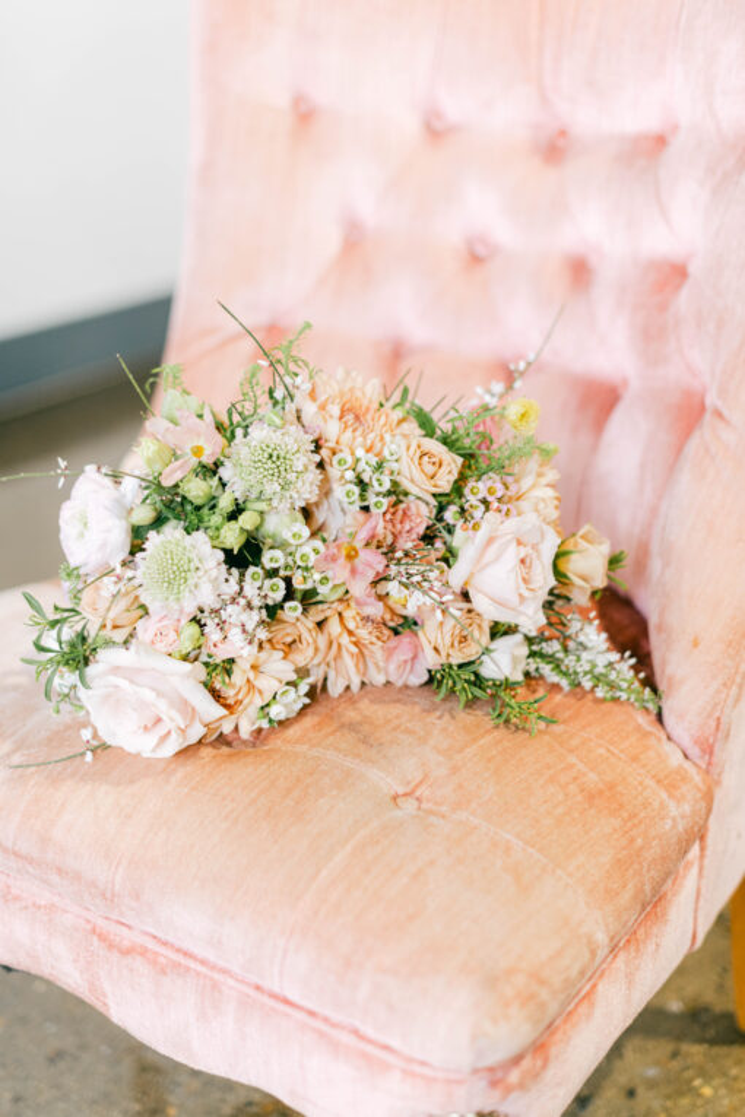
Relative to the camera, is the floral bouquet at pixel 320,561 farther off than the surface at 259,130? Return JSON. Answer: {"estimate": false}
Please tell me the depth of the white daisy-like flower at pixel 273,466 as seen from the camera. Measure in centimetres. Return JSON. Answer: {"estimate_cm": 92.5}
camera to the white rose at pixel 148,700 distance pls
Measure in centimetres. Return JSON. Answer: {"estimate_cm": 91.7}
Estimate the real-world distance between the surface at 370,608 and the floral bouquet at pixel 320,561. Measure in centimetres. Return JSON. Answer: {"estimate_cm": 4.5}
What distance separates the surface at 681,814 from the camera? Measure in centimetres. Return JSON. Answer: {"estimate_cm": 94.9}
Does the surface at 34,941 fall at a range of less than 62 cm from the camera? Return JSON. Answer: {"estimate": false}
